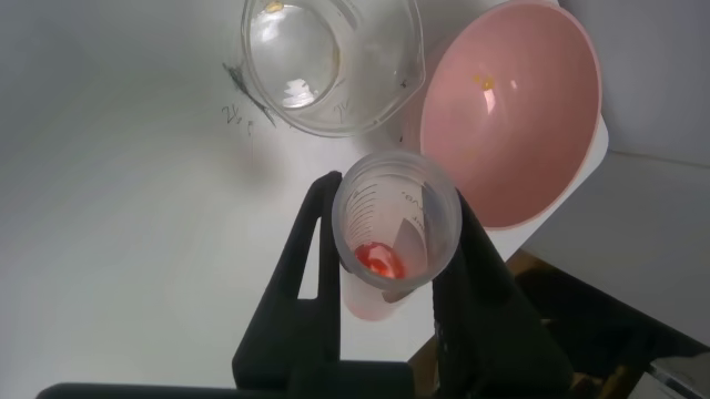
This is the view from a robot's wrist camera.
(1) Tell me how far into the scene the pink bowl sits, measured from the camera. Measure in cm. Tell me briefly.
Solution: 29.8 centimetres, roughly.
